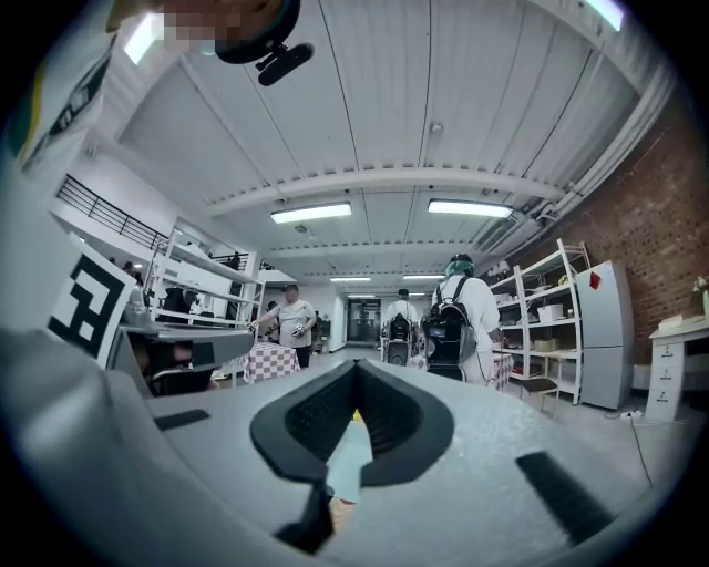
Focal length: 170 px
For the spot at pixel [360, 157] versus the spot at pixel [270, 179], the deeper object is the spot at pixel [270, 179].
The image puts the spot at pixel [459, 222] at a depth of 2.77 metres.
Of the spot at pixel [478, 240] and the spot at pixel [429, 162], the shallower in depth is the spot at pixel [429, 162].
The camera is separated from the spot at pixel [497, 256] by 3.49 metres.
The depth of the spot at pixel [296, 160] is 1.72 metres.
Between the spot at pixel [497, 256] and the spot at pixel [270, 179], the distance is 5.14 metres.
The distance from the spot at pixel [429, 162] to the spot at pixel [360, 157] is 0.84 metres.
